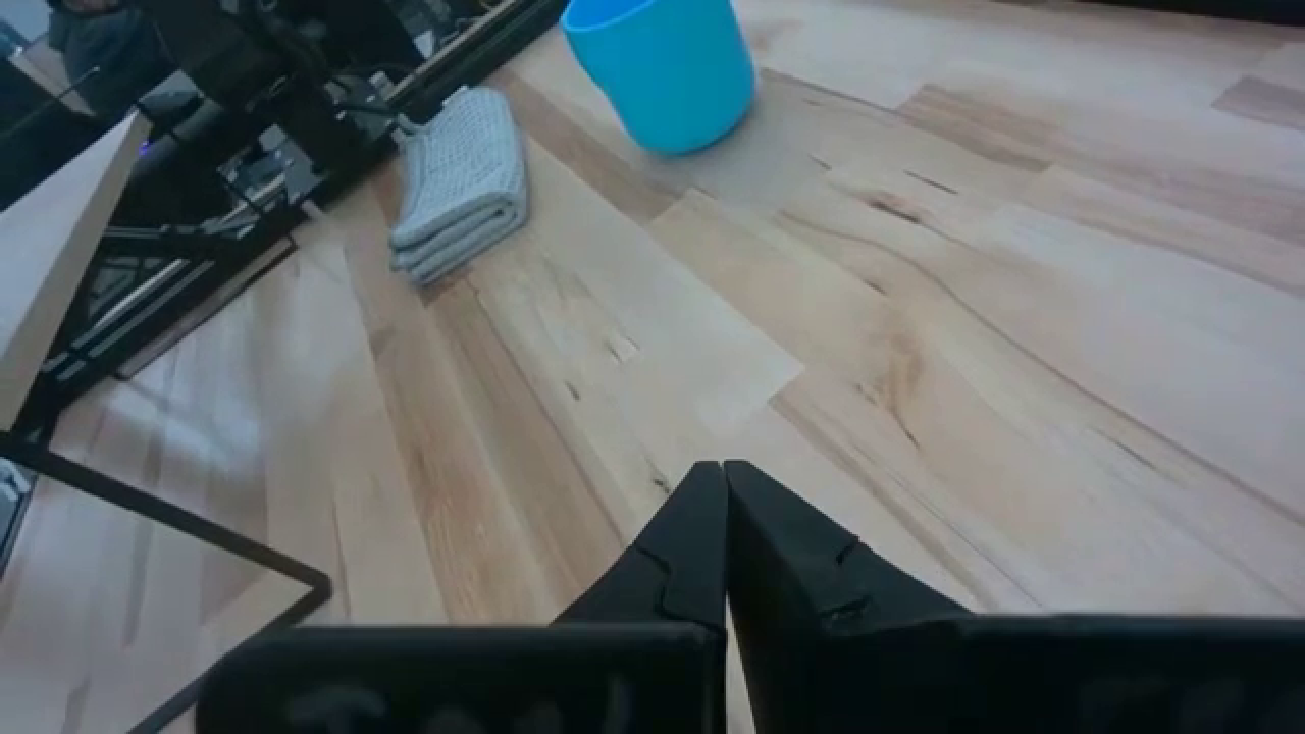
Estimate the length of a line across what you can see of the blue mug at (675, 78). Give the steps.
True size ≈ 9.3 cm
Edges: (590, 78), (755, 78)
Apparent size = 755 − 590 = 165 px
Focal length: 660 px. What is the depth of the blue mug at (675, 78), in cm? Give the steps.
Distance from the camera = focal length × true size ÷ apparent size = 660 × 9.3 ÷ 165 = 37.2 cm
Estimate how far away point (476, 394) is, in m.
0.350
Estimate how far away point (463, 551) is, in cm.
28.8
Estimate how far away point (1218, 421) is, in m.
0.187
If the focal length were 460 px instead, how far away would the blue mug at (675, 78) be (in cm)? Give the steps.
Distance from the camera = focal length × true size ÷ apparent size = 460 × 9.3 ÷ 165 = 25.9 cm
